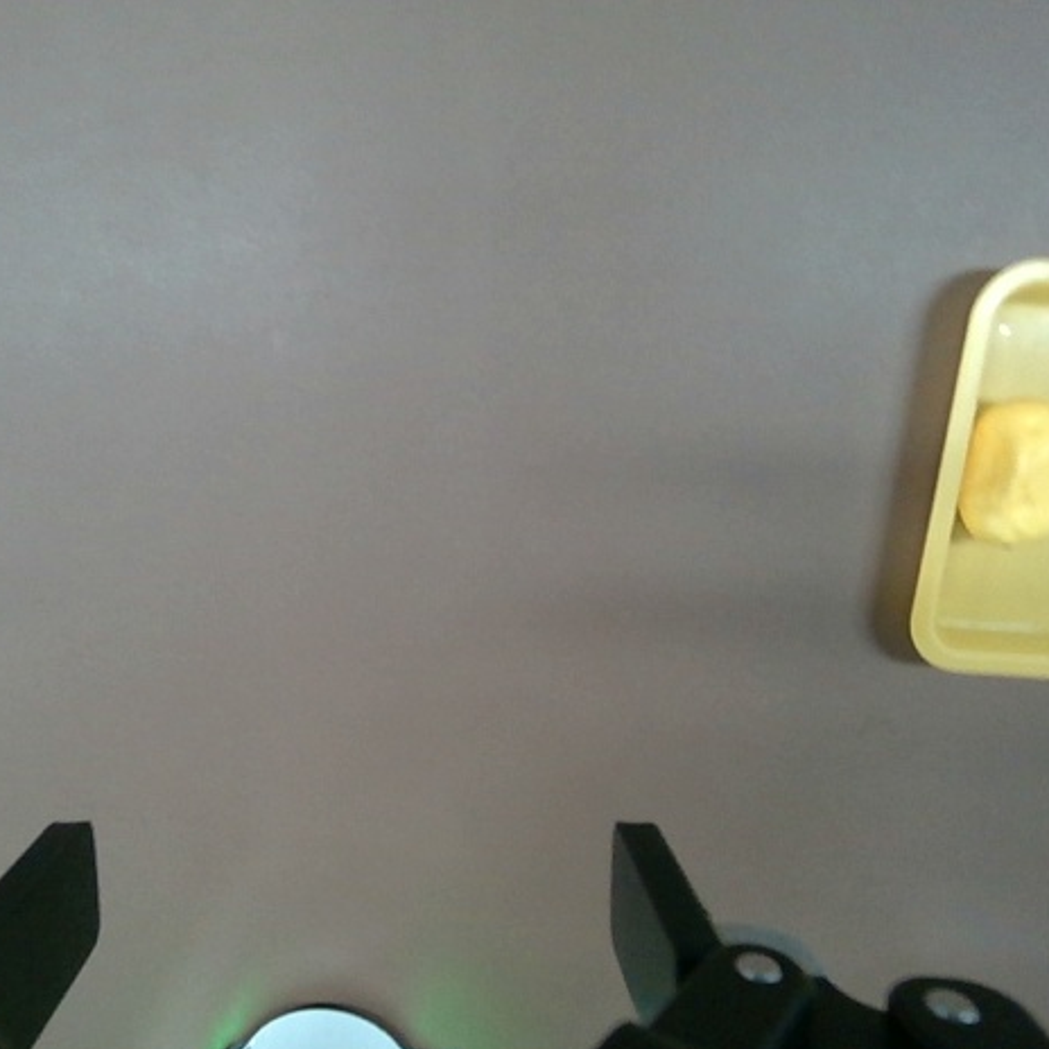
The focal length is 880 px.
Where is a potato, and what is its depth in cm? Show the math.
Pixel: (1020, 469)
Opposite edges: (1009, 544), (1035, 401)
Apparent size = √((1035 - 1009)² + (544 - 401)²) = 145 px
Real size ≈ 8.8 cm
Depth = focal length · real size / apparent size = 880 · 8.8 / 145 = 53.4 cm
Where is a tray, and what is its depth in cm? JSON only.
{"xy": [1041, 649], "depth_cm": 58.2}
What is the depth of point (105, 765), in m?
0.66
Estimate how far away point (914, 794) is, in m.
0.62
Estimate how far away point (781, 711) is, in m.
0.61
